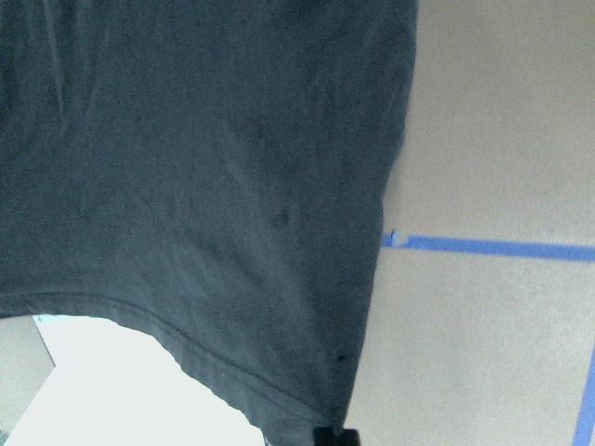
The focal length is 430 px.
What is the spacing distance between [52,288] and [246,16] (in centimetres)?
27.1

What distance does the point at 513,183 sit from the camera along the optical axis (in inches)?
9.53

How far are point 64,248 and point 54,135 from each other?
0.295ft

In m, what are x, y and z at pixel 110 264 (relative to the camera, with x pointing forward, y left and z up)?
(0.333, 0.146, -0.033)

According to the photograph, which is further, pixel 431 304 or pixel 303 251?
pixel 431 304

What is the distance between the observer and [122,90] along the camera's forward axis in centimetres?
29.4

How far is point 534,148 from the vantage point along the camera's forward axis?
9.09 inches

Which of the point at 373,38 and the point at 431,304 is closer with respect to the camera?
the point at 373,38

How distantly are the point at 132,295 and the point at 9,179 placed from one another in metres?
0.15

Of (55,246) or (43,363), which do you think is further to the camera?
(43,363)

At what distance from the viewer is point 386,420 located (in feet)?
1.17

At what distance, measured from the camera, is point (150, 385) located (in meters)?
0.44

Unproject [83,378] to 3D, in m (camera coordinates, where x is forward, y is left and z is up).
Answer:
(0.468, 0.235, -0.171)

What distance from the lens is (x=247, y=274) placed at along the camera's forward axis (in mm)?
289

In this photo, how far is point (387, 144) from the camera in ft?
0.84

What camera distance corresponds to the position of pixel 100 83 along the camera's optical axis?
11.79 inches

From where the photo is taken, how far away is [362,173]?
0.26 m

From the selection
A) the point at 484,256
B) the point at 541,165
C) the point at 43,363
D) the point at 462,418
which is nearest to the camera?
the point at 541,165

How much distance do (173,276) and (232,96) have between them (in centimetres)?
13.7

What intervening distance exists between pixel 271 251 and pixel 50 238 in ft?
0.65

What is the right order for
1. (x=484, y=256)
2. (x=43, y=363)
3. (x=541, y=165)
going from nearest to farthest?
(x=541, y=165) → (x=484, y=256) → (x=43, y=363)

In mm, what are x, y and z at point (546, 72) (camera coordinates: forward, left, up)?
(215, -124, 75)

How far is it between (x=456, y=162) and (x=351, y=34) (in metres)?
0.09
